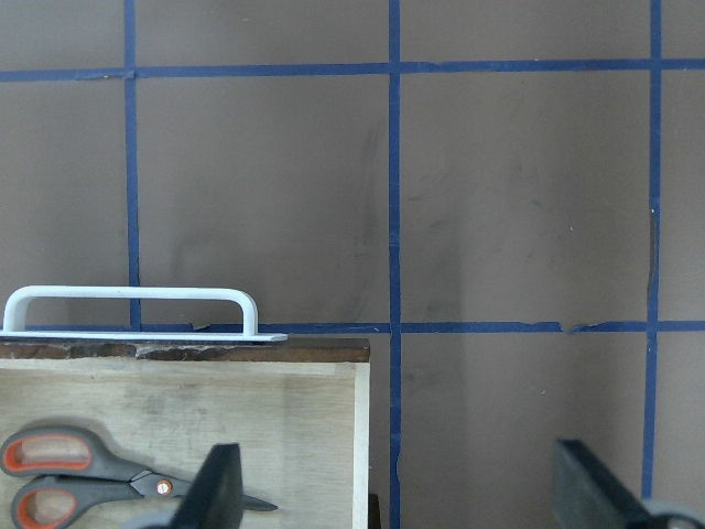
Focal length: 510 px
Operator: Give the along-axis distance from the fingertip plane to the scissors.
Robot: Only counting the approach direction, the scissors is forward of the fingertip plane by 19.1 centimeters.
Operator: In the wrist camera image, what side-to-side and up-down translation aligns the tool tip with the scissors?
Robot: Before approaching the scissors, the arm must first move 20.6 centimeters left and 10.8 centimeters down.
Operator: Would you say the end effector should go up or down, in its camera view, to point directly at the white bar handle?
Robot: In image space, the end effector points at the white bar handle after moving up.
Operator: can u tell if the white bar handle is left or right of gripper
Robot: Measured against the claw, the white bar handle lies left.
